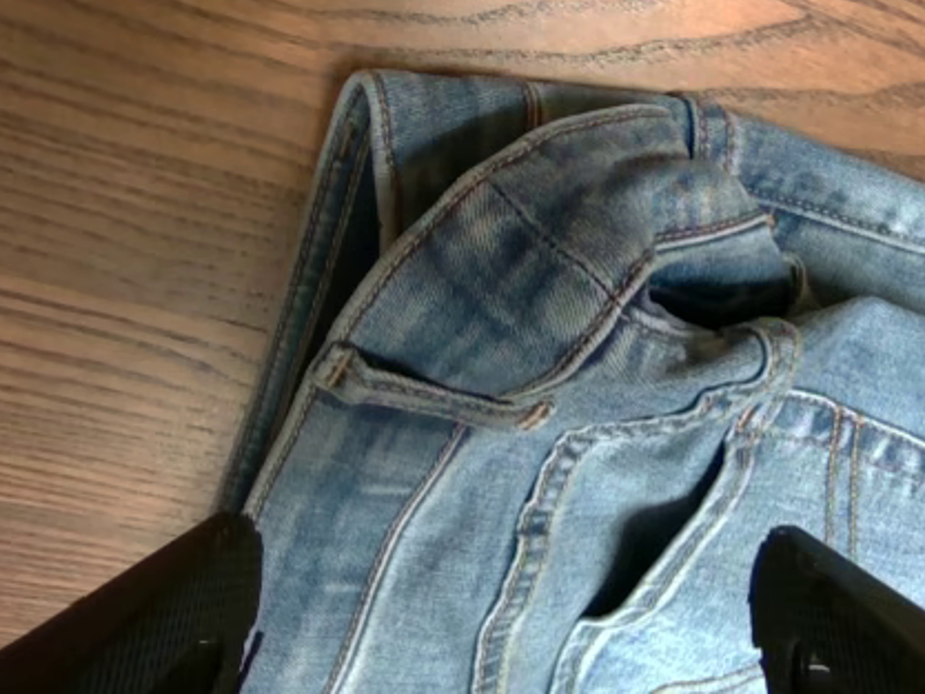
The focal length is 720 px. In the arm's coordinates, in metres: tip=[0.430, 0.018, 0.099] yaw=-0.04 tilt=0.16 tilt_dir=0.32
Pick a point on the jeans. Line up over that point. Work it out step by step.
Jeans: at (659, 338)
Going straight down, the gripper lands at: (465, 342)
Gap right in the image ≈ 0.042 m
Gap up in the image ≈ -0.001 m
Image right, in the arm's axes = (cos(yaw), sin(yaw)) = (cos(-0.04), sin(-0.04)) = (0.999, -0.040)
Image up, in the arm's axes = (-sin(yaw), cos(yaw)) = (0.040, 0.999)
Move = gap right × image right + gap up × image up = 0.042 × (0.999, -0.040) + (-0.001) × (0.040, 0.999) = (0.042, -0.003) m
New position = tip + move = (0.430, 0.018) + (0.042, -0.003) = (0.472, 0.015) m
Distance to move = √(0.042² + (-0.003)²) = 0.042 m
Lined up to begin with (within 0.02 m)? 0.042 ≥ 0.02, so no
